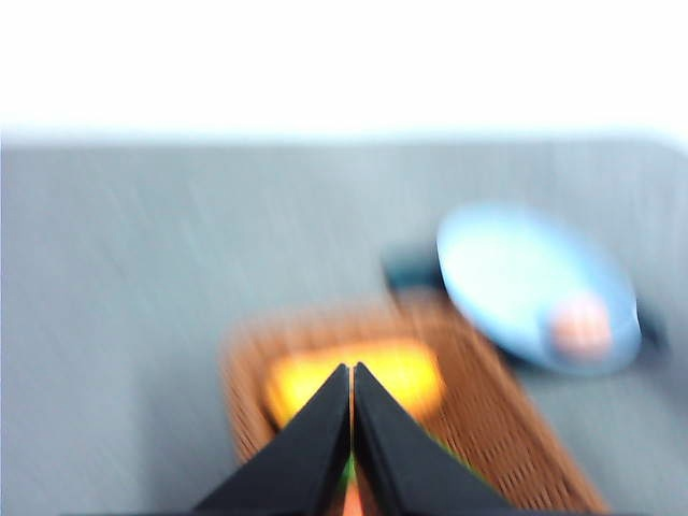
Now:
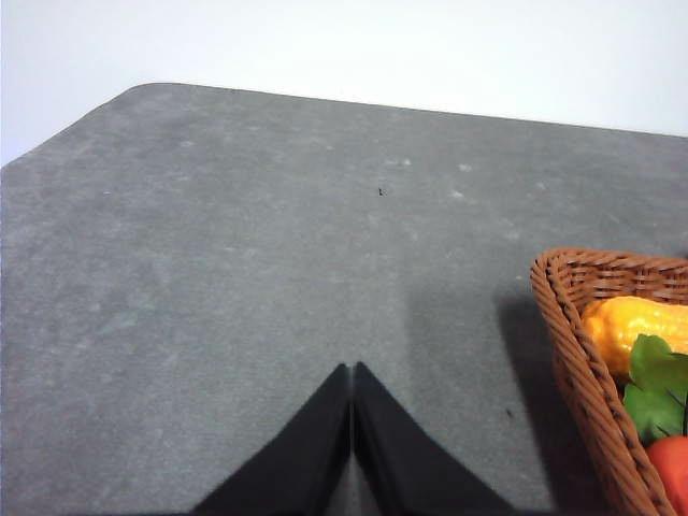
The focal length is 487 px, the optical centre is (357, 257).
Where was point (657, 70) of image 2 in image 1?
[372, 77]
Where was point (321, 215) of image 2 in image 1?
[46, 301]
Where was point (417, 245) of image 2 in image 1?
[152, 314]
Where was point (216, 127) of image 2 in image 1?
out of view
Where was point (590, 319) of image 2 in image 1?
[273, 390]
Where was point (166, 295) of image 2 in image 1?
out of view
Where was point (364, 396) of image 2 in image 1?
on the gripper
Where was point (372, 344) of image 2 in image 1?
[100, 447]
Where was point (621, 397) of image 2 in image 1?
hidden
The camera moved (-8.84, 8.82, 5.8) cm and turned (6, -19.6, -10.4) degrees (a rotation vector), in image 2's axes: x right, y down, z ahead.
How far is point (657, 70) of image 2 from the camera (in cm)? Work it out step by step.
Same point in image 1: (372, 77)
Lens distortion: small
Without the rotation = (372, 77) rotated by (-6, 19.6, 10.4) degrees = (574, 142)
Parallax in x = 574 − 657 = -83 px
Pixels from centre = 574 − 357 = 217 px
Depth = (focal length × move right − pixels from centre × move ahead) / parallax = (487 × (-8.84) − 217 × 5.8) / (-83) = (-4305.08 − 1258.6) / (-83) = -5563.68 / (-83) = 67.0 cm
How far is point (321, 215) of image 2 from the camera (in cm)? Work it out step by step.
Same point in image 1: (46, 301)
Lens distortion: small
Without the rotation = (46, 301) rotated by (-6, 19.6, 10.4) degrees = (236, 308)
Parallax in y = 308 − 215 = 93 px
Pixels from centre = 308 − 257 = 51 px
Depth = (focal length × move down − pixels from centre × move ahead) / parallax = (487 × 8.82 − 51 × 5.8) / 93 = (4295.34 − 295.8) / 93 = 3999.54 / 93 = 43.0 cm
